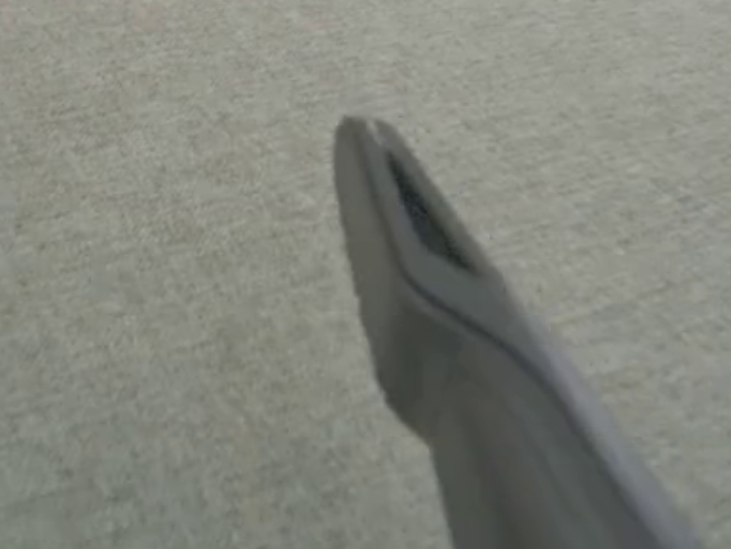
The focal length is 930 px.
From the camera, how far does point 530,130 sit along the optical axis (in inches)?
7.54

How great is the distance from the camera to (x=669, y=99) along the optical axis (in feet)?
0.69

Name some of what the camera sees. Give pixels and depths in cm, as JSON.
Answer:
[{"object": "grey fabric bench", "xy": [126, 4], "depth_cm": 19.0}]

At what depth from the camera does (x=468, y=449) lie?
3.50 inches

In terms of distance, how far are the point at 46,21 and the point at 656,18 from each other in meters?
0.15

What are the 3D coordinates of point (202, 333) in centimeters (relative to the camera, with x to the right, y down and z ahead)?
(-2.4, 0.9, 13.7)

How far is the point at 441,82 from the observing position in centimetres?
19.6

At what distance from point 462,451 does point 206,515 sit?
0.04 m

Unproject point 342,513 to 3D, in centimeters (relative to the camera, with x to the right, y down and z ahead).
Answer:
(-0.4, 2.9, 12.6)

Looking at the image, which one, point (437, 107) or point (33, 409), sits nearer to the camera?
point (33, 409)

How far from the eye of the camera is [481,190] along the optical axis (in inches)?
6.88

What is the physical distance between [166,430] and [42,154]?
5.5cm

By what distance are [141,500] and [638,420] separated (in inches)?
2.85

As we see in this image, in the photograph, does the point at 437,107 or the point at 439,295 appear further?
the point at 437,107

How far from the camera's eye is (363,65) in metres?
0.20

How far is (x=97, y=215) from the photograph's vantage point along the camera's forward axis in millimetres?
146

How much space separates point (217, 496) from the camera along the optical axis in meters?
0.12

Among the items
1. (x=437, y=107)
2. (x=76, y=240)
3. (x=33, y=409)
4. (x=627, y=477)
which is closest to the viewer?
(x=627, y=477)
